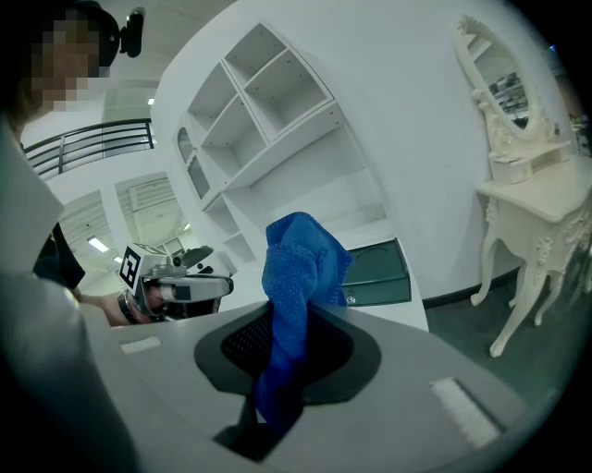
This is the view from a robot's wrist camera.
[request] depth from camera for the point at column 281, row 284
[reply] 9.3 centimetres
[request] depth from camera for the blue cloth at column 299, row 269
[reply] 9.7 centimetres
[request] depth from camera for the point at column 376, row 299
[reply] 25.8 centimetres
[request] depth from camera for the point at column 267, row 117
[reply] 51.0 centimetres
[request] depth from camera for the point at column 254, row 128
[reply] 71.9 centimetres
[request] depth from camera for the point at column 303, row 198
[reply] 81.5 centimetres
